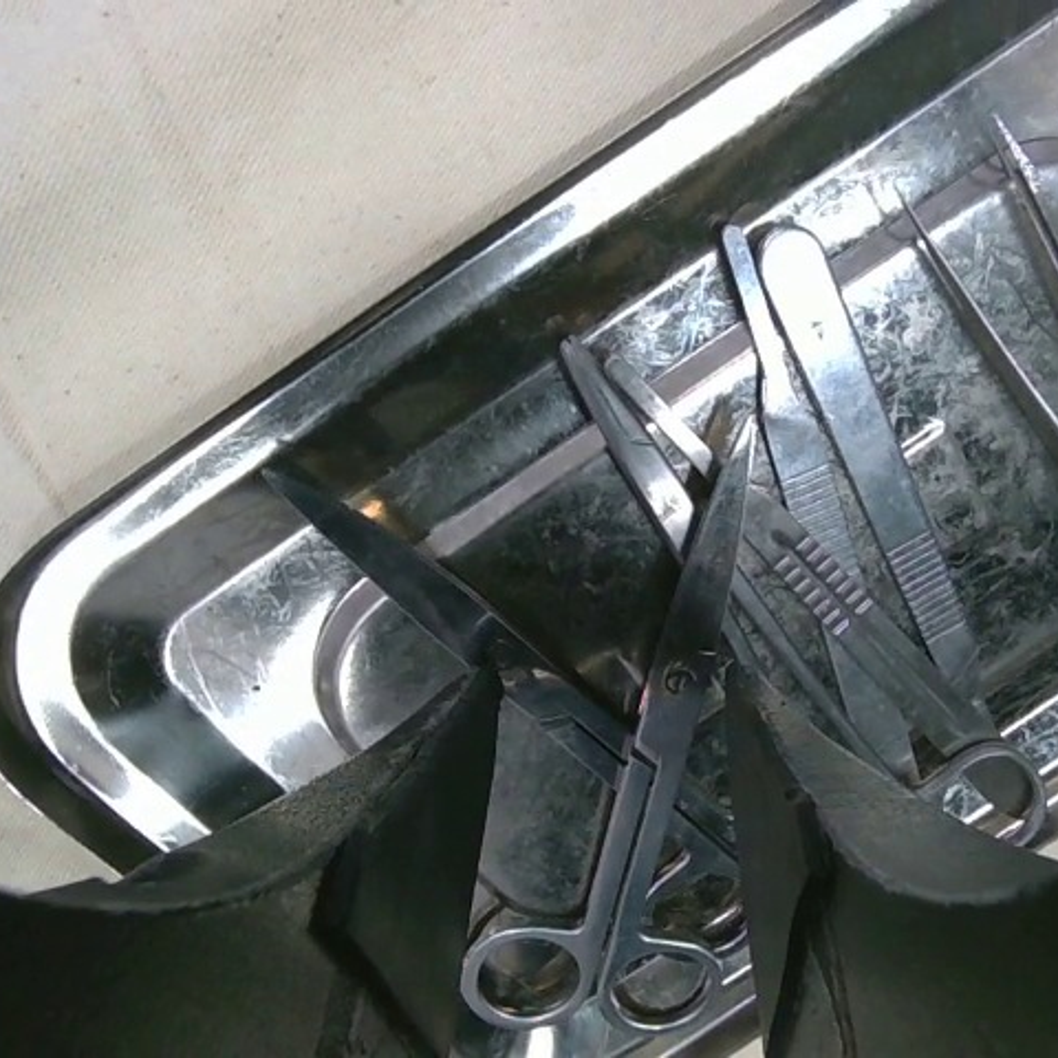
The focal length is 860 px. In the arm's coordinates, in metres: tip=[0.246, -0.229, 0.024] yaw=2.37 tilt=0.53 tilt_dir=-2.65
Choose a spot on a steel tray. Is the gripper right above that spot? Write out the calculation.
Steel tray: pixel (192, 651)
Spot straight below the gripper: (607, 658)
Error right in the picture ≈ -0.069 m
Error up in the picture ≈ 0.007 m
Picture right, in the arm's axes = (cos(yaw), sin(yaw)) = (cos(2.37), sin(2.37)) = (-0.717, 0.697)
Picture up, in the arm's axes = (-sin(yaw), cos(yaw)) = (-0.697, -0.717)
Move = error right * picture right + error up * picture up = -0.069 * (-0.717, 0.697) + 0.007 * (-0.697, -0.717) = (0.045, -0.053) m
New position = tip + move = (0.246, -0.229) + (0.045, -0.053) = (0.291, -0.282) m
Distance to move = sqrt(0.045^2 + (-0.053)^2) = 0.070 m
Lined up (within 0.02 m)? 0.070 >= 0.02, so no
